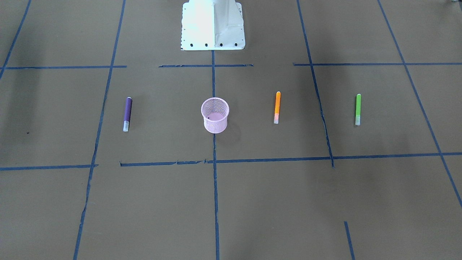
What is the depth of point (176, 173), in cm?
81.3
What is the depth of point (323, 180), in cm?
82.3
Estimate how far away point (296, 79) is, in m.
0.986
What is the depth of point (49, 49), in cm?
99.9
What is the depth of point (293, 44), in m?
1.063
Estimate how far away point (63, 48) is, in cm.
99.9
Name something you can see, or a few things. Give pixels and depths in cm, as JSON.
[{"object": "orange highlighter pen", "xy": [277, 107], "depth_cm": 92.0}, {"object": "purple highlighter pen", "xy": [129, 103], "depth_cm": 89.9}]
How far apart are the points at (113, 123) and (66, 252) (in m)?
0.412
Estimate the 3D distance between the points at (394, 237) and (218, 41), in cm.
92.2
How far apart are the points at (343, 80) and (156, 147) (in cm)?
76.2
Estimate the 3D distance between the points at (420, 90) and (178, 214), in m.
1.037
